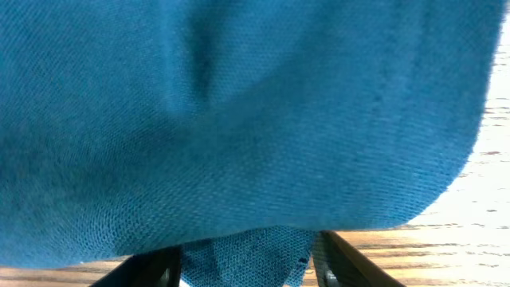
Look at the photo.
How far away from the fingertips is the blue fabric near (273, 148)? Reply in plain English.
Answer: The gap from the gripper tips to the blue fabric near (273, 148) is around 4.5 cm.
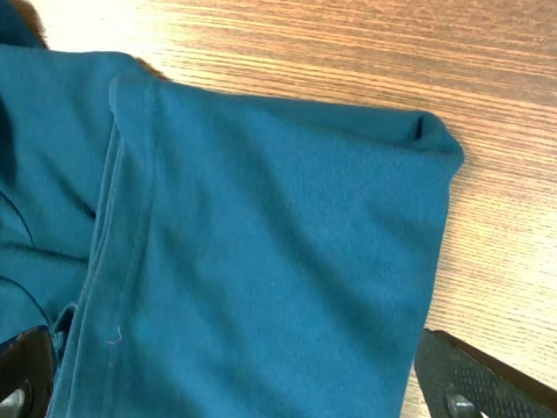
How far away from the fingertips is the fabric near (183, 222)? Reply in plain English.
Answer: The gap from the gripper tips to the fabric near (183, 222) is around 12.9 cm.
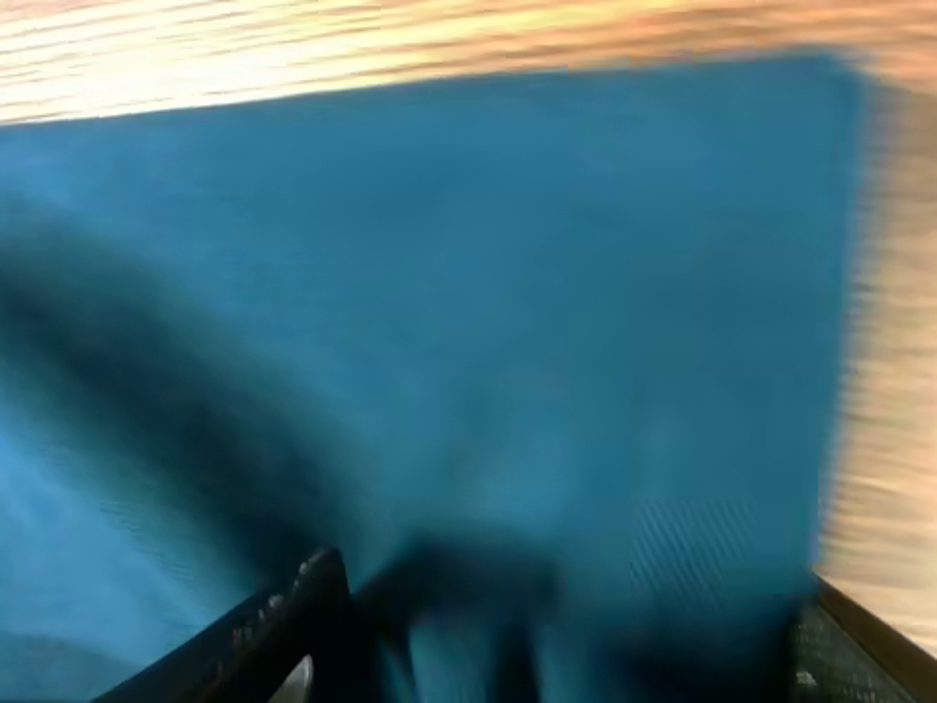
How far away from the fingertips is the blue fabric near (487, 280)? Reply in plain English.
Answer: The gap from the gripper tips to the blue fabric near (487, 280) is around 4.9 cm.
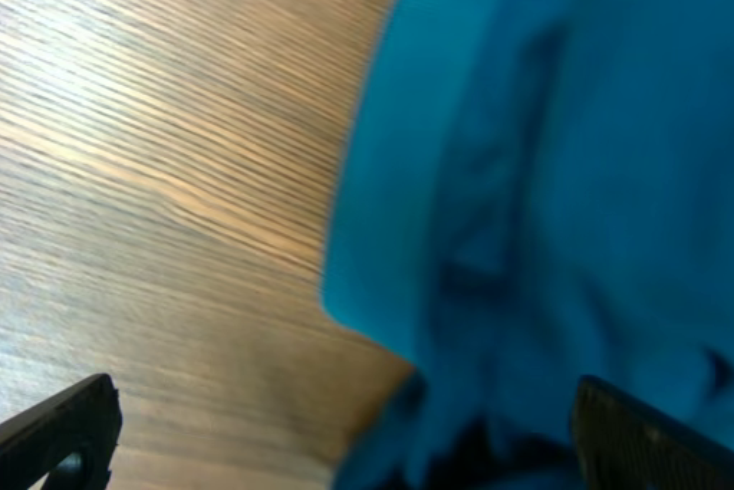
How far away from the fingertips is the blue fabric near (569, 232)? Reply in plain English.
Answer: The gap from the gripper tips to the blue fabric near (569, 232) is around 10.0 cm.
